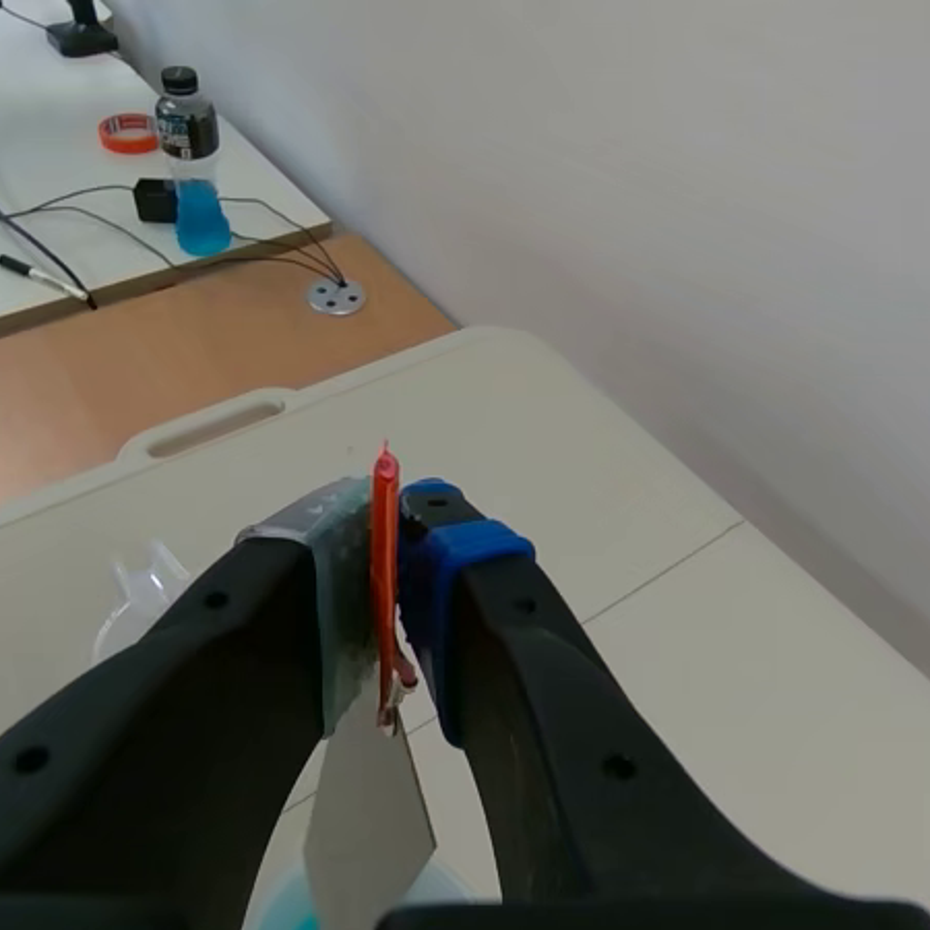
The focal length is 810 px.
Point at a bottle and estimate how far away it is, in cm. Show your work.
Location: (187, 118)
Opposite edges: (178, 68), (208, 253)
Size in the image = √((208 − 178)² + (253 − 68)²) = 187 px
Physical size ≈ 22.2 cm
Distance from the camera = focal length × physical size / size in the image = 810 × 22.2 / 187 = 96.2 cm
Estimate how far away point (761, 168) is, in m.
0.605
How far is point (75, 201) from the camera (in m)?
1.082
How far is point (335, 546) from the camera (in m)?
0.110
